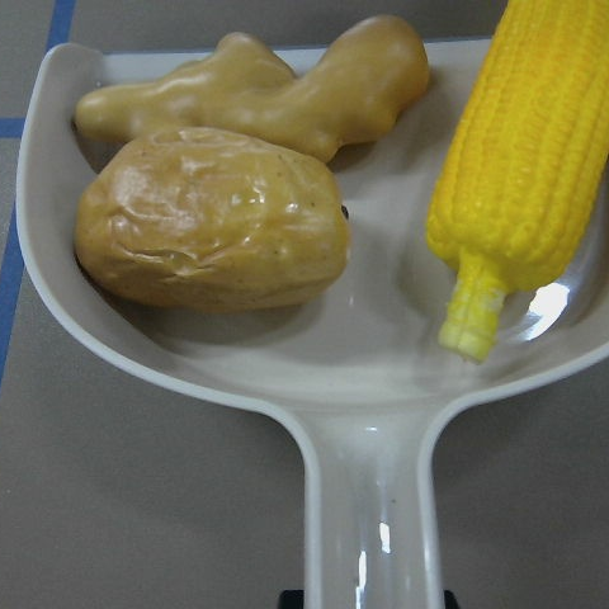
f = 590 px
Would a ruler show the potato at (203, 218) as wider than 40 millimetres?
Yes.
Could you work out the distance between the ginger at (372, 72) and the corn at (530, 146) (millimeters)? Just the number.
61
closer to camera: the potato at (203, 218) or the ginger at (372, 72)?
potato
